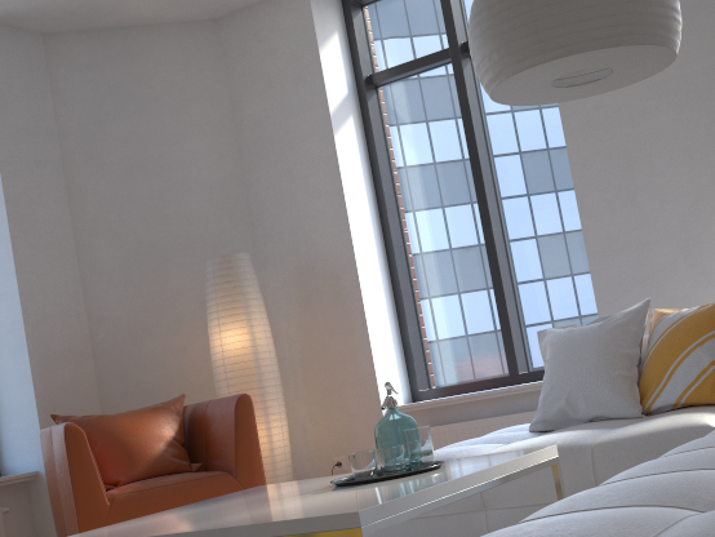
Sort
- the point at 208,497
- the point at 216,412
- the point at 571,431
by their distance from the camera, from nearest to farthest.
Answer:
the point at 571,431
the point at 208,497
the point at 216,412

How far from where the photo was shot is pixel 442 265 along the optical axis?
650 centimetres

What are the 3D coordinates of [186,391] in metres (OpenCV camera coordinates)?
(-0.95, 0.69, 6.40)

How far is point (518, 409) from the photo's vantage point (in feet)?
19.4

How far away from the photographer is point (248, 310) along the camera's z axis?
603cm

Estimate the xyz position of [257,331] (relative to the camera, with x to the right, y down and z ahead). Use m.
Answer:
(-0.53, 0.33, 6.03)

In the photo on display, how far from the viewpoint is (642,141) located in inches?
213

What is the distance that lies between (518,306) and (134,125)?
7.85 ft

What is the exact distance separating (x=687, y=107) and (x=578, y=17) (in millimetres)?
2507

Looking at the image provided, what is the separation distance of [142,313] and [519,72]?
378 centimetres

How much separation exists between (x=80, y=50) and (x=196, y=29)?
2.21 feet

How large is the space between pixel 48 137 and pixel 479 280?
8.25 feet

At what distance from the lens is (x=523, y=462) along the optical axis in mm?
3073

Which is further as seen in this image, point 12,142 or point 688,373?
point 12,142

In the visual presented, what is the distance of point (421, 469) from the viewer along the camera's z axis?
3088mm

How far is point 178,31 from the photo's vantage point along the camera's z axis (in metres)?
6.71

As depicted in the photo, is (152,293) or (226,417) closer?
(226,417)

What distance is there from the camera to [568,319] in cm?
609

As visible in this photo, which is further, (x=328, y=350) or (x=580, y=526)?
(x=328, y=350)

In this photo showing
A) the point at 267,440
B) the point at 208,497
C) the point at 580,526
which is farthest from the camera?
the point at 267,440

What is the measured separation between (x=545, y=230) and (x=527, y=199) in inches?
7.9

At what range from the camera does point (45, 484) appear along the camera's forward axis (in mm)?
5881

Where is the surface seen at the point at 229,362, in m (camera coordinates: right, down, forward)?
(-0.67, 0.49, 5.98)
